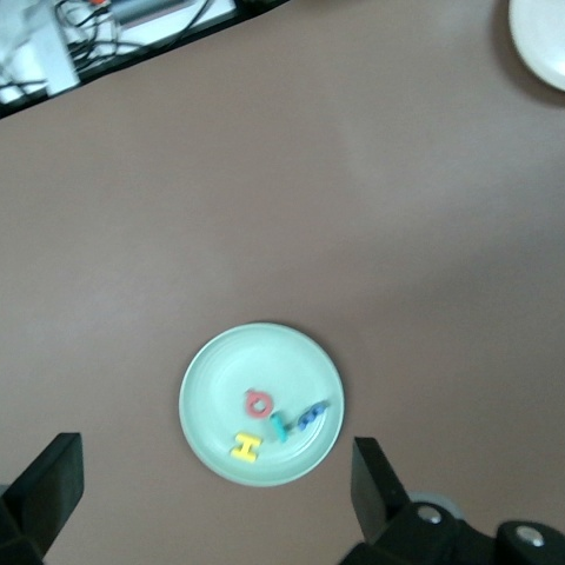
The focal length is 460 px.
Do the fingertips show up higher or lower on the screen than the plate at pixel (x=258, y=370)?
lower

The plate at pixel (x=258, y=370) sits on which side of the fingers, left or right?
right

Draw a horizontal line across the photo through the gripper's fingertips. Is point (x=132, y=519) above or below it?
below

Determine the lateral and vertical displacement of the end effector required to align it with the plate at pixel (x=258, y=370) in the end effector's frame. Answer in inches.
0.9 inches right; 3.1 inches down

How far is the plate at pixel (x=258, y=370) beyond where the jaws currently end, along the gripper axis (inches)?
approximately 16.1 inches

